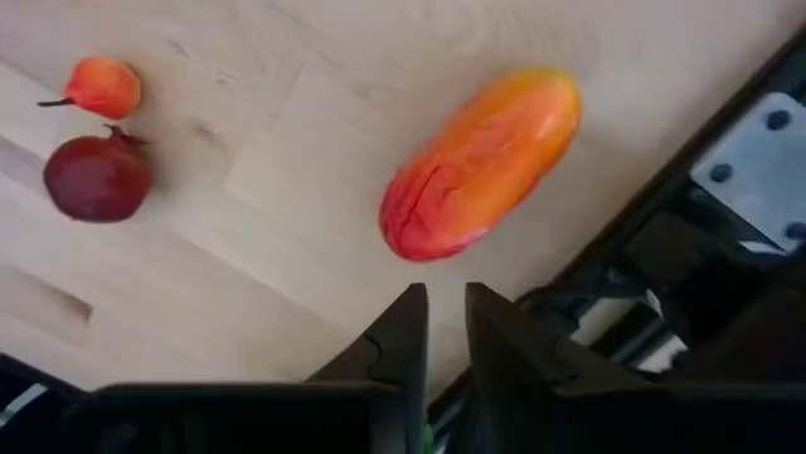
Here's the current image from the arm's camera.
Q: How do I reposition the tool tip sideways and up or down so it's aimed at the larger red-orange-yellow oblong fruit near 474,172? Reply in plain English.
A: Depth aside, aligning with the larger red-orange-yellow oblong fruit near 474,172 needs a move of 2.1 cm right and 1.5 cm up.
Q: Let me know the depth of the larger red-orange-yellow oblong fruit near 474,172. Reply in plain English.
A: The range from the camera to the larger red-orange-yellow oblong fruit near 474,172 is 18.4 cm.
